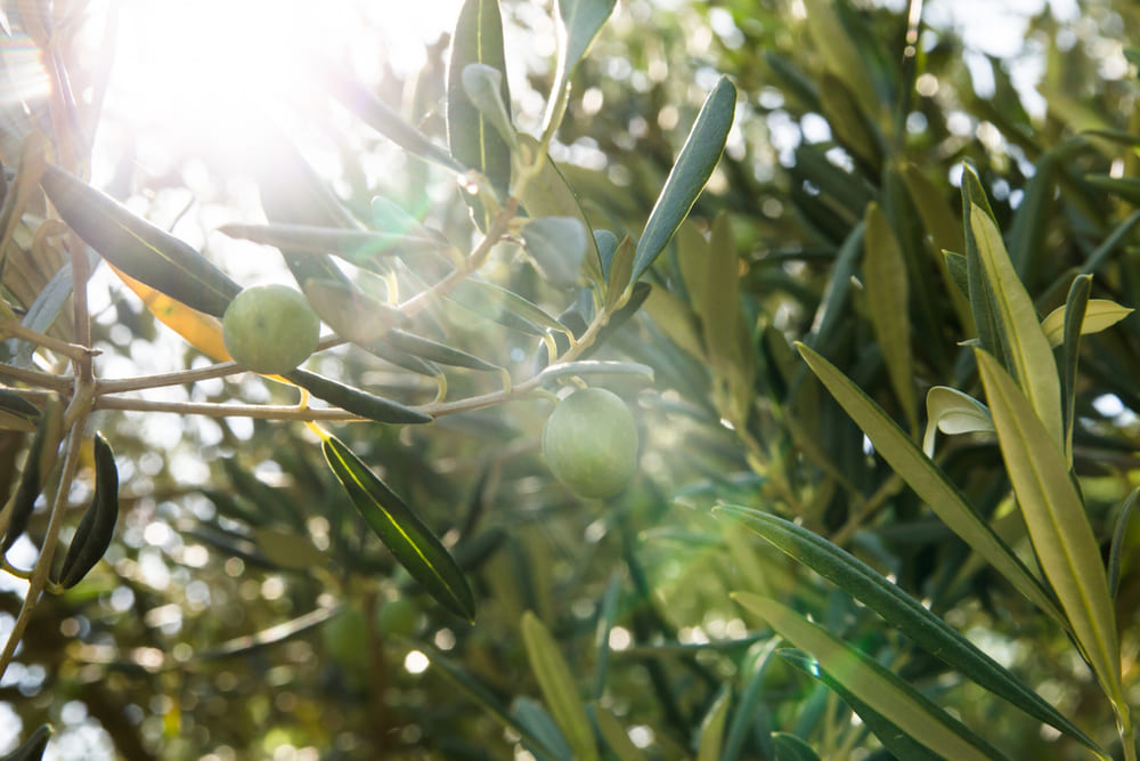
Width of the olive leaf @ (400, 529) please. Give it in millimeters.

Probably around 8 millimeters.

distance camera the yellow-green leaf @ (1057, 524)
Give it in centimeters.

Around 19.5 centimeters.

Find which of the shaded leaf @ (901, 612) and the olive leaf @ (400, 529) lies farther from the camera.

The olive leaf is further.

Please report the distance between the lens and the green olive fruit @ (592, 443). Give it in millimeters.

Approximately 210 millimeters.

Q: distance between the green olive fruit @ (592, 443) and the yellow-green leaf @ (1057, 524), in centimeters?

Looks like 7.6 centimeters.

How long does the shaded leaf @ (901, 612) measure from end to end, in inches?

Roughly 2.9 inches.

